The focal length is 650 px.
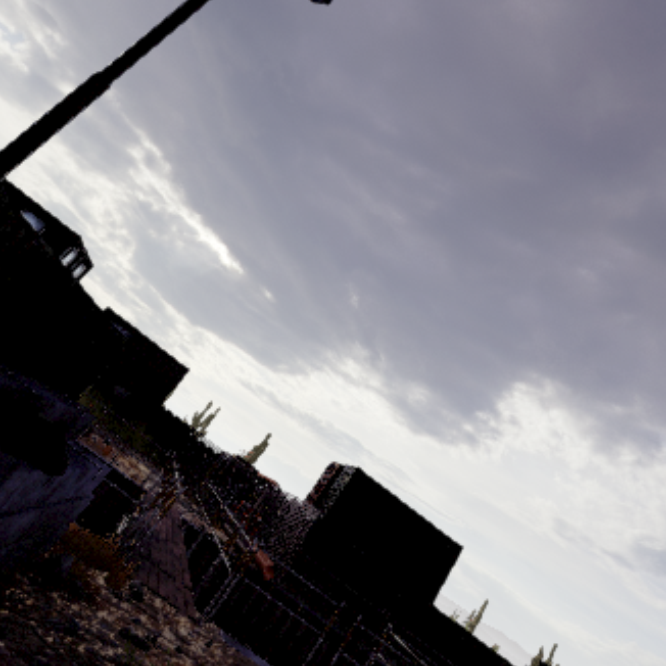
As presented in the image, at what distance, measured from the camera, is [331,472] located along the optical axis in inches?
1328

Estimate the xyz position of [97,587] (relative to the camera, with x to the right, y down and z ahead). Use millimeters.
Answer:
(-2767, 2976, 9118)

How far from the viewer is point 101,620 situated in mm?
8013

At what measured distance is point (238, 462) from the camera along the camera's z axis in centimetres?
3506

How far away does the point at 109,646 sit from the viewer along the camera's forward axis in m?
7.17

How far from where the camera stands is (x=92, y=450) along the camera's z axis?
79.3 ft

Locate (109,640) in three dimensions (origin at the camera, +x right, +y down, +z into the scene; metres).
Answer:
(-2.08, 2.89, 7.34)

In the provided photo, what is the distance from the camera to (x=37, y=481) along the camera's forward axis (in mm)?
6121

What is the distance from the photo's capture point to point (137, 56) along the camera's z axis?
11.7m

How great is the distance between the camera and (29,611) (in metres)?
6.81

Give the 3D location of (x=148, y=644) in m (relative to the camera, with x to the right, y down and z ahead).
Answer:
(-1.85, 3.18, 7.90)

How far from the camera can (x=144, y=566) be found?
1220 centimetres
